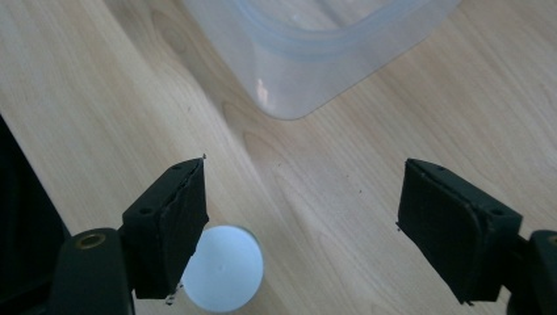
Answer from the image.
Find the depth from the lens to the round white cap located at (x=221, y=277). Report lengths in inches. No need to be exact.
Looks like 5 in.
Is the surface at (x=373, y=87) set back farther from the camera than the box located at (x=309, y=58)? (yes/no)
yes
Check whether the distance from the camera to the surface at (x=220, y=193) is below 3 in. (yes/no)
no
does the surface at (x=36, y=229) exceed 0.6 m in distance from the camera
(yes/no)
no
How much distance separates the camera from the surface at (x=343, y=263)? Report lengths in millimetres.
The surface at (x=343, y=263) sits about 192 mm away.
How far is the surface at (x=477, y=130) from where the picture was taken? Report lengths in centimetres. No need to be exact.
The camera is 22 cm from the surface at (x=477, y=130).
